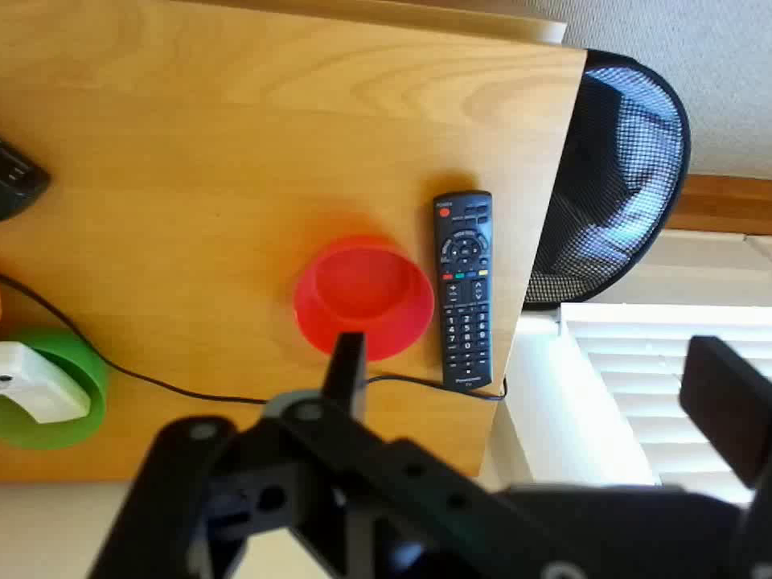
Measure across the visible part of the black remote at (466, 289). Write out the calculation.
True size ≈ 4.7 cm
Endpoints: (439, 290), (491, 289)
Apparent size = sqrt((491 - 439)^2 + (290 - 289)^2) = 52 px
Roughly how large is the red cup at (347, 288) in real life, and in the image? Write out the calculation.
True size ≈ 11.5 cm
Endpoints: (316, 256), (406, 347)
Apparent size = sqrt((406 - 316)^2 + (347 - 256)^2) = 128 px
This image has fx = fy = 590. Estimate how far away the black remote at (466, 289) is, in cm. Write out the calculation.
Depth = focal length * true size / apparent size = 590 * 4.7 / 52 = 53.3 cm
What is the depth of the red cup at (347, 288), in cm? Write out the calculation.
Depth = focal length * true size / apparent size = 590 * 11.5 / 128 = 53.0 cm
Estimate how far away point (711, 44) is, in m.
1.199
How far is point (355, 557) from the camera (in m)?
0.099
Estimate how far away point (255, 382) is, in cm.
59.0
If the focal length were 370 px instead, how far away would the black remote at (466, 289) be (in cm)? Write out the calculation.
Depth = focal length * true size / apparent size = 370 * 4.7 / 52 = 33.4 cm
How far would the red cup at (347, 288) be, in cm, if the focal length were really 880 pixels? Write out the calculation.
Depth = focal length * true size / apparent size = 880 * 11.5 / 128 = 79.1 cm
